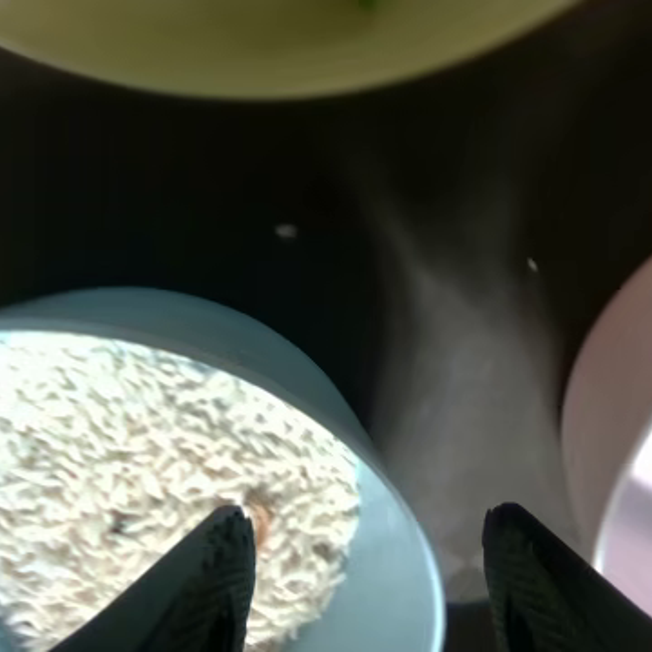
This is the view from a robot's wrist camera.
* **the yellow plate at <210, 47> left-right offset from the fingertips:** 2.4 centimetres to the left
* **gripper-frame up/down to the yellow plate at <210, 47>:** 7.1 centimetres up
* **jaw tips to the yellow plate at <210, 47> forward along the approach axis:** 3.5 centimetres
